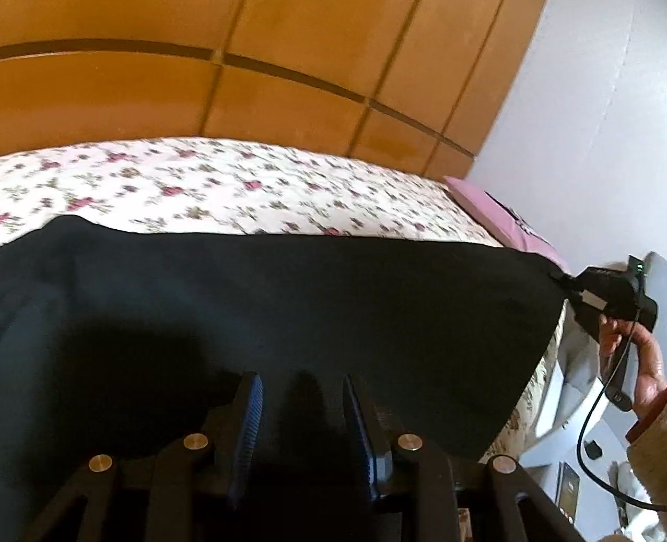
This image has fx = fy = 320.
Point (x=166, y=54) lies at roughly 344 millimeters from the camera.
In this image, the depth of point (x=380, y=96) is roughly 669 millimeters.
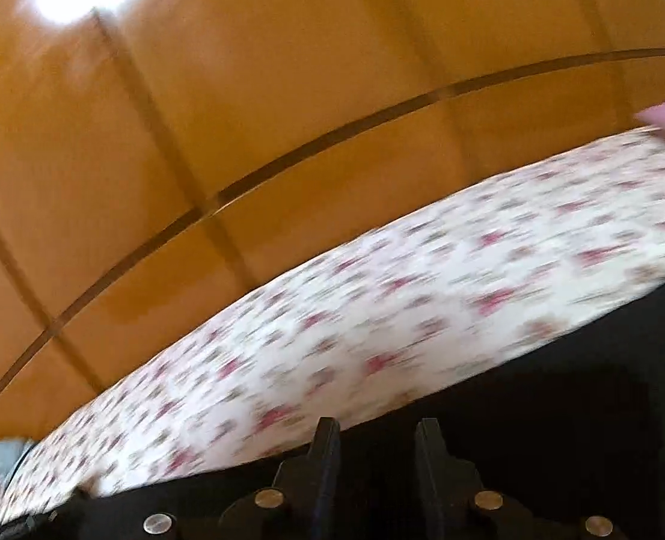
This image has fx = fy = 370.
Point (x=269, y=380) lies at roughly 304 millimeters from the camera.
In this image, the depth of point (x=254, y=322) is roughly 432 millimeters.
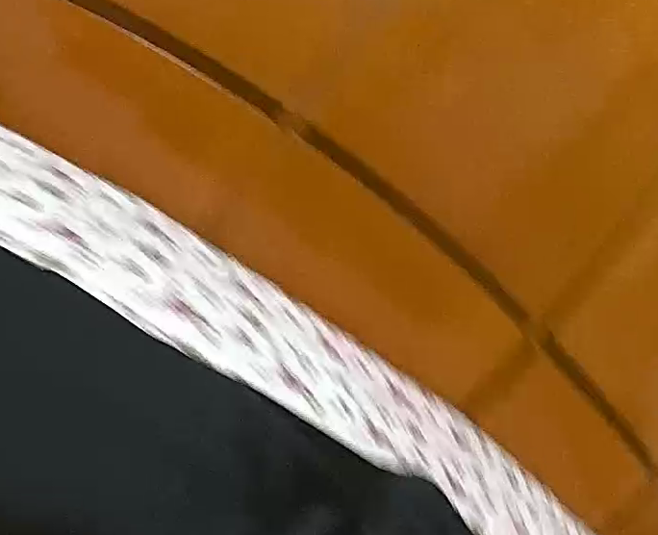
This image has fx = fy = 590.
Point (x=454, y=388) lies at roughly 680 millimeters from the camera.
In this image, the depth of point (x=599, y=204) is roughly 625 millimeters.
